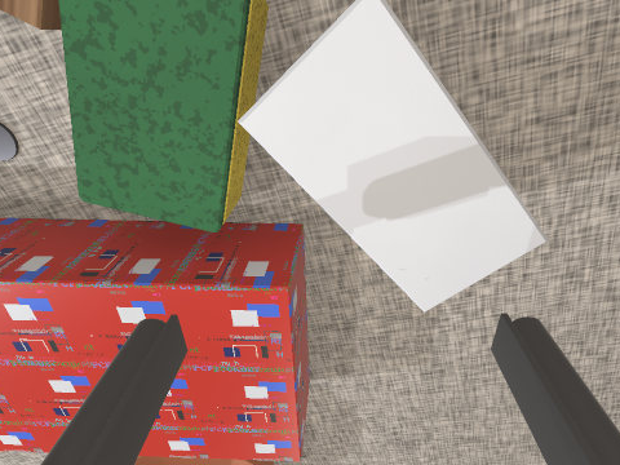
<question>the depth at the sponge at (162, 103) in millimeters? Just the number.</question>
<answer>141</answer>
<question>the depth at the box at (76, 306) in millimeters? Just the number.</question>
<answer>171</answer>
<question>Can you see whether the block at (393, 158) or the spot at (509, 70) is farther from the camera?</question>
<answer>spot at (509, 70)</answer>
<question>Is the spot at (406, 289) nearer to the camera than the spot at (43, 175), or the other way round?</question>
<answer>spot at (406, 289)</answer>
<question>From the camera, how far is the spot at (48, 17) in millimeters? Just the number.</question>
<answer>142</answer>
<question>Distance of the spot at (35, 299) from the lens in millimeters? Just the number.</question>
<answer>171</answer>
